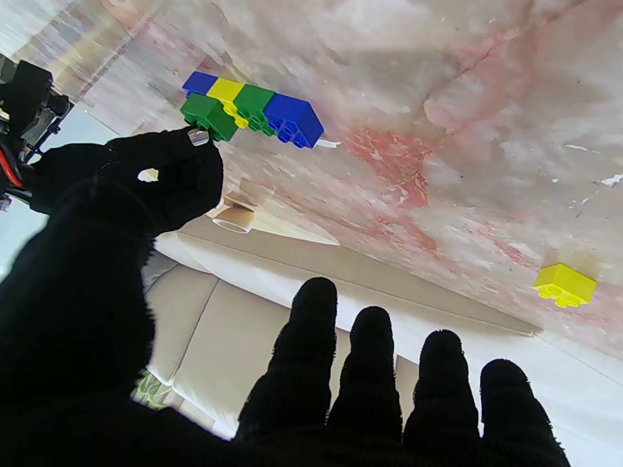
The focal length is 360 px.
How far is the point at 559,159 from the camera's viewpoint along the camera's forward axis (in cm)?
16.5

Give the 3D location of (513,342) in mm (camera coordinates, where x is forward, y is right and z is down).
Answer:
(466, 281, 151)

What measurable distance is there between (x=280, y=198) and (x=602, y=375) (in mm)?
480

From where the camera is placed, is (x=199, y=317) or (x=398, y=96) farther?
(x=199, y=317)

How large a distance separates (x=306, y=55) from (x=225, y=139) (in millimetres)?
131

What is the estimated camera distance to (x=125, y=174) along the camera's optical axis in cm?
27.7

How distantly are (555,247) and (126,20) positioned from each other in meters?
0.363

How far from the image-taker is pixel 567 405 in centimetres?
41.4

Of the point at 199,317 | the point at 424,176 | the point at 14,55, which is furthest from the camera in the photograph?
the point at 199,317

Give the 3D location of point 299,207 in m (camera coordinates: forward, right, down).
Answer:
(0.529, -0.016, -0.038)

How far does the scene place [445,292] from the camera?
521mm

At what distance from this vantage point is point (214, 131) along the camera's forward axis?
30.8cm

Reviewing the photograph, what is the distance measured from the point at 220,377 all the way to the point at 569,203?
631 millimetres

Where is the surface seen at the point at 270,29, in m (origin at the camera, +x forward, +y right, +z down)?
(0.202, -0.022, -0.113)

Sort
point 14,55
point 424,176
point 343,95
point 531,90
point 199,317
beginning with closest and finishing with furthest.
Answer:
1. point 531,90
2. point 343,95
3. point 424,176
4. point 14,55
5. point 199,317

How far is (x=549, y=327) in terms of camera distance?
0.423 m

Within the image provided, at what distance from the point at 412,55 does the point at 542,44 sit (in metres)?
0.056

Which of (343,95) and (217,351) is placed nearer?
(343,95)

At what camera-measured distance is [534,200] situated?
205mm

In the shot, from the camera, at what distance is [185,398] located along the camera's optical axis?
26.72 inches

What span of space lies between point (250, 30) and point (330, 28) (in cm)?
6.1

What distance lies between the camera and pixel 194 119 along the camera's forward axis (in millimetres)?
306

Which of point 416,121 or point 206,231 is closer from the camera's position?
point 416,121
